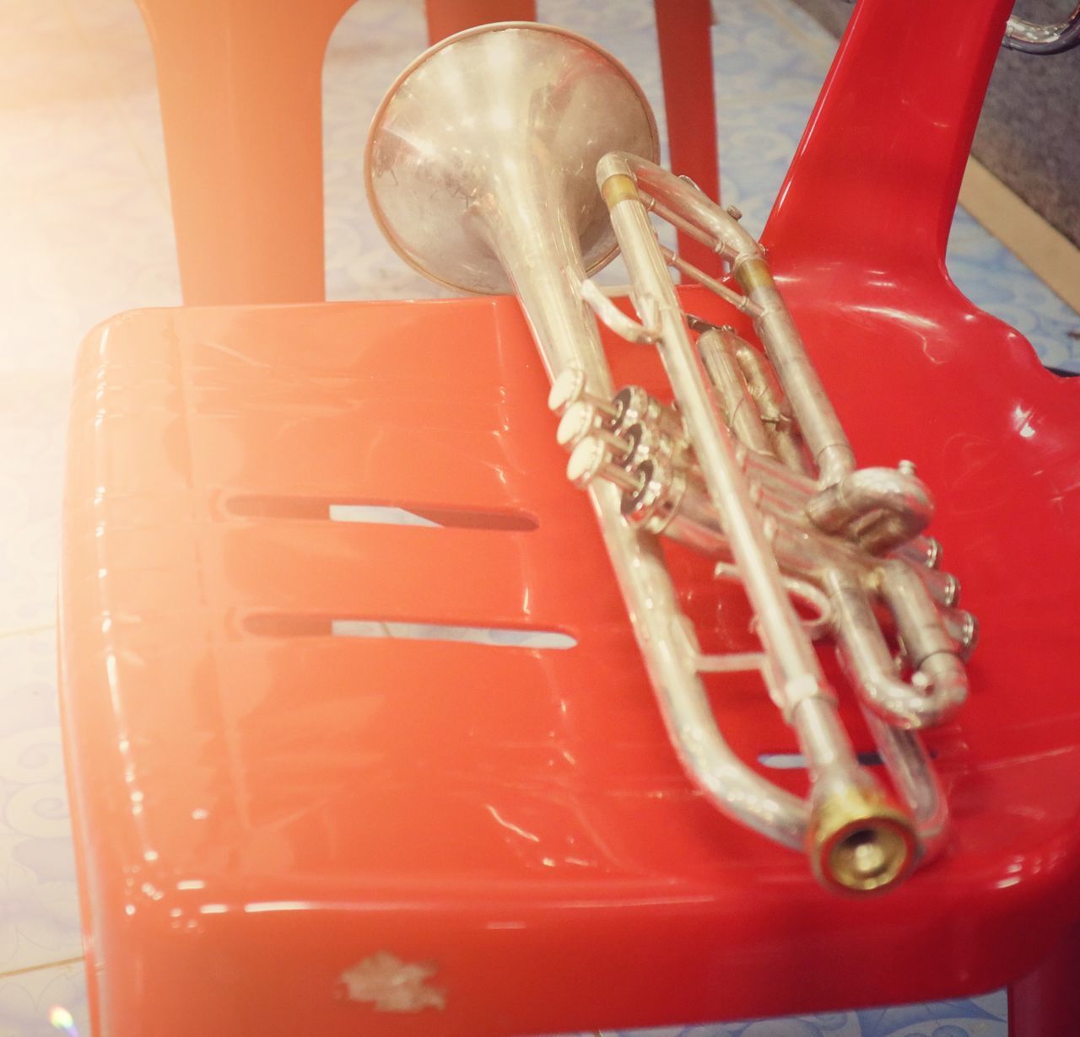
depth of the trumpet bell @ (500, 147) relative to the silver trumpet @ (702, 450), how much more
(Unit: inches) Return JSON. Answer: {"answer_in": 6.0}
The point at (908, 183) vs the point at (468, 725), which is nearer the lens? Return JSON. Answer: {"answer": "point at (468, 725)"}
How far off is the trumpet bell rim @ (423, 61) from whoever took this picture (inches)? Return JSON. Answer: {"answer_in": 30.6}
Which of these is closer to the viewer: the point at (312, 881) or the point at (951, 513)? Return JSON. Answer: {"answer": "point at (312, 881)"}
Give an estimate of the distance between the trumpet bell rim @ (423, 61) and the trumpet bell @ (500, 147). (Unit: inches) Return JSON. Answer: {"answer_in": 1.9}
